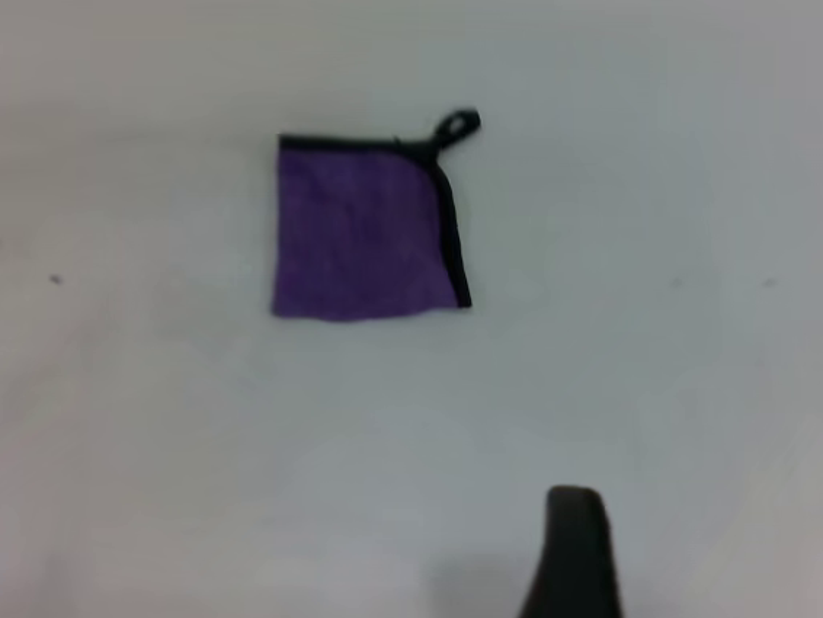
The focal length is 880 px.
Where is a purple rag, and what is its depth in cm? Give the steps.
Location: (364, 230)
Edge pixels: (372, 319), (379, 140)
Size in pixels = √((379 - 372)² + (319 - 140)²) = 179 px
Real size ≈ 11.3 cm
Depth = focal length × real size / size in pixels = 880 × 11.3 / 179 = 55.6 cm
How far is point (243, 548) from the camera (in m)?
0.483
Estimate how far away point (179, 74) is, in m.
0.563
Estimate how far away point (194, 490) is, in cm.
48.9
